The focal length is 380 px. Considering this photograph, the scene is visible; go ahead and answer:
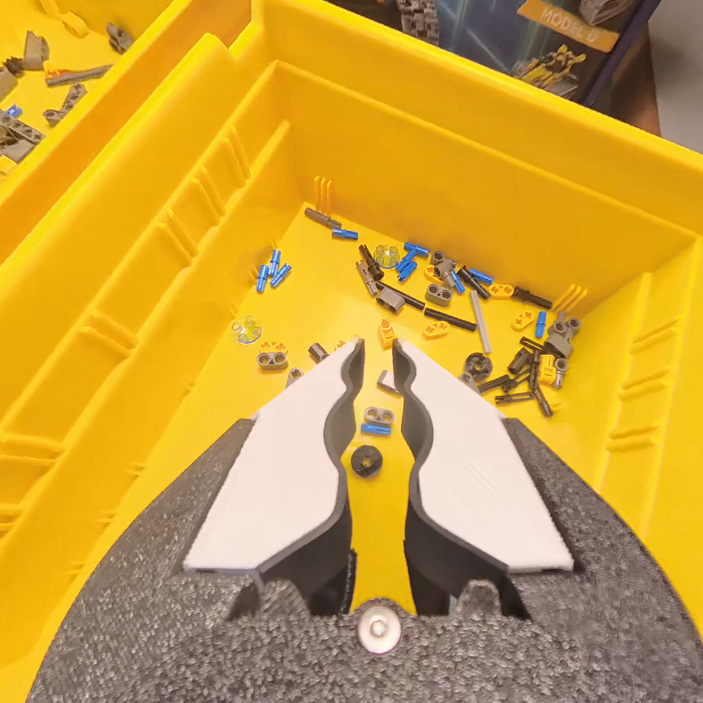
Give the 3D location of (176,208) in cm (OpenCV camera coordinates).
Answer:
(-6.7, -5.4, 16.0)

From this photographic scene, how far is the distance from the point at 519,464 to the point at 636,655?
0.036 m

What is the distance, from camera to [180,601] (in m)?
0.058

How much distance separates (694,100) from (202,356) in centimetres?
29.5

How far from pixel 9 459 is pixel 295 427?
104 mm

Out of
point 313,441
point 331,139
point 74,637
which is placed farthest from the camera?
point 331,139

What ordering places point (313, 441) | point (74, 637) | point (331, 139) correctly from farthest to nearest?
point (331, 139)
point (313, 441)
point (74, 637)

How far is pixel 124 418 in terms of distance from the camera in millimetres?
172

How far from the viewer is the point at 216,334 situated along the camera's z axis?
21.2 centimetres

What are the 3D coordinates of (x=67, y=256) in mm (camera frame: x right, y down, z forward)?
(-87, -28, 129)

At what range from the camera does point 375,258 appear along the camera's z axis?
233mm

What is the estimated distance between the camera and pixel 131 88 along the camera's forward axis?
0.150m

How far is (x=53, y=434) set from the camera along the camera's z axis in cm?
14.5

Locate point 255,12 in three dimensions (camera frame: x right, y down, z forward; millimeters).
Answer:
(-37, -132, 167)

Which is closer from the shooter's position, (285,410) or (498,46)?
(285,410)

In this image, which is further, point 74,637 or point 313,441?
point 313,441

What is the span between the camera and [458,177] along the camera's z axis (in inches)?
7.31

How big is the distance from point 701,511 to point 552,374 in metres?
0.110

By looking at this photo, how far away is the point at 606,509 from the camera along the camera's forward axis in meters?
0.066

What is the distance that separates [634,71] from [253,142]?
221 millimetres

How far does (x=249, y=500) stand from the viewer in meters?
0.074

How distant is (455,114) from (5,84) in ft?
0.926
